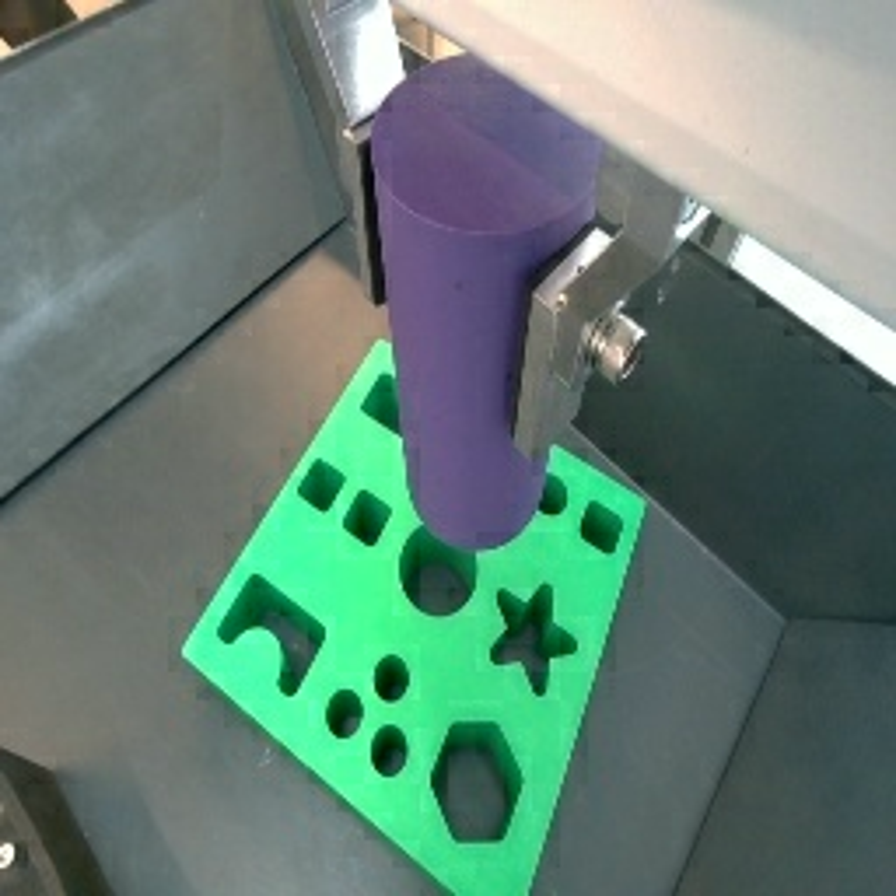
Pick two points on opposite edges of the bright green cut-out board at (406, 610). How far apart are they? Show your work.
Real size ≈ 22.9 cm
Edges: (262, 523), (583, 717)
Size in pixels = √((583 − 262)² + (717 − 523)²) = 375 px
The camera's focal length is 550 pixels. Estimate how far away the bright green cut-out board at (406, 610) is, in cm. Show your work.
Distance = focal length × real size / size in pixels = 550 × 22.9 / 375 = 33.6 cm
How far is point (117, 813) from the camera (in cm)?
34.2
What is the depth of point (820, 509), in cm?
36.2
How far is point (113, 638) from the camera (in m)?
0.389
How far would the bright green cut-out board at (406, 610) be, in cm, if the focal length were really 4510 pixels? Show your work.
Distance = focal length × real size / size in pixels = 4510 × 22.9 / 375 = 275.4 cm
